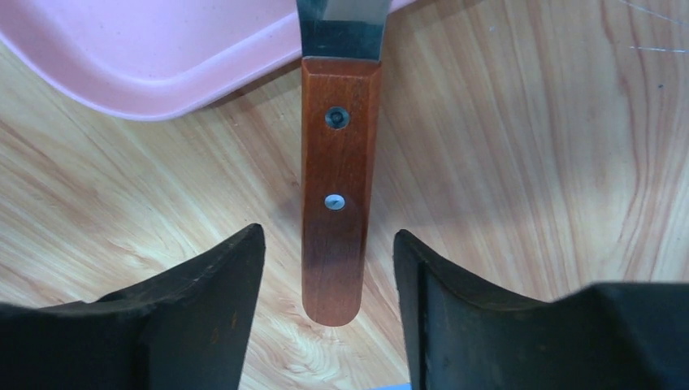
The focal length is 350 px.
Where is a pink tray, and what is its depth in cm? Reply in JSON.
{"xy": [145, 58], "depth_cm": 11.4}
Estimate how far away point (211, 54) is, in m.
0.112
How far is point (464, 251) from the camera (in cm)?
16.7
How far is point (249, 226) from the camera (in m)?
0.149
